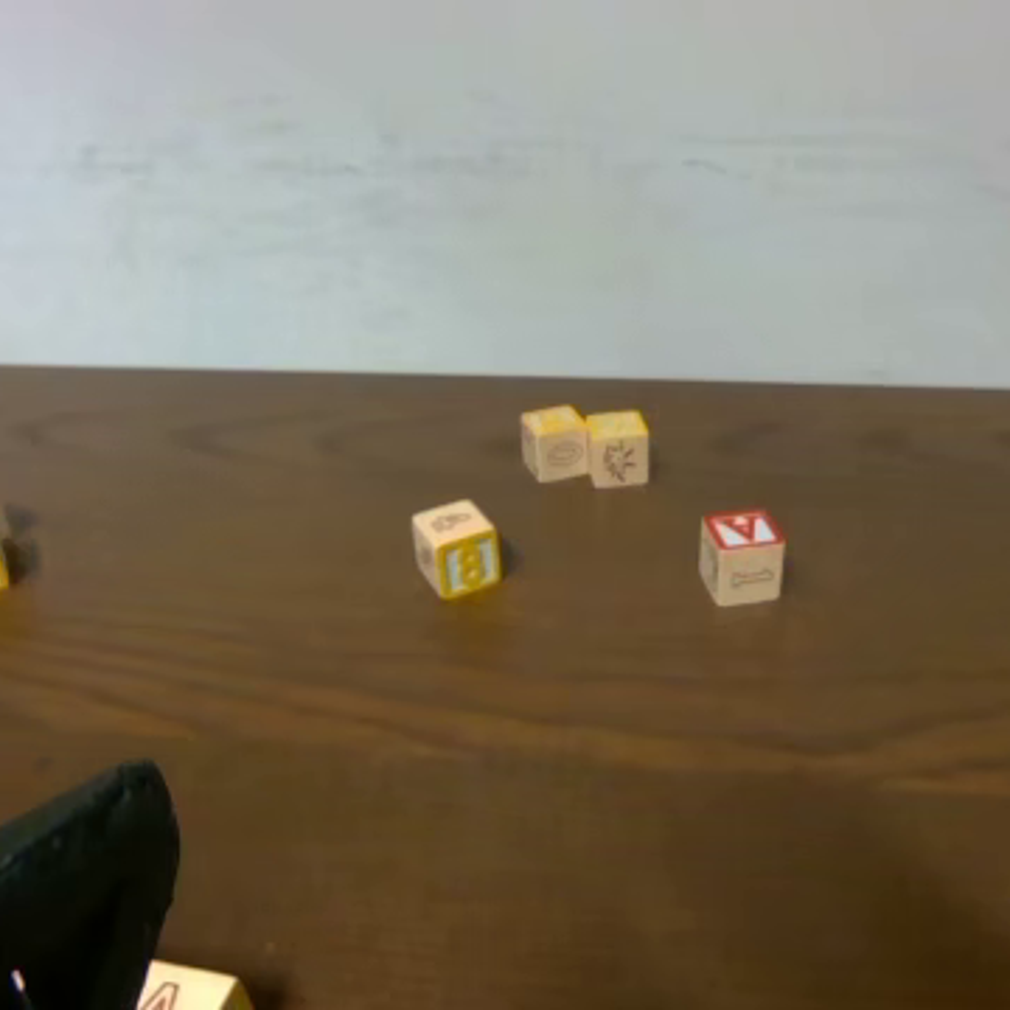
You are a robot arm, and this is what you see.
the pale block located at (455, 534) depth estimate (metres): 0.395
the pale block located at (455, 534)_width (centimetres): 3.5
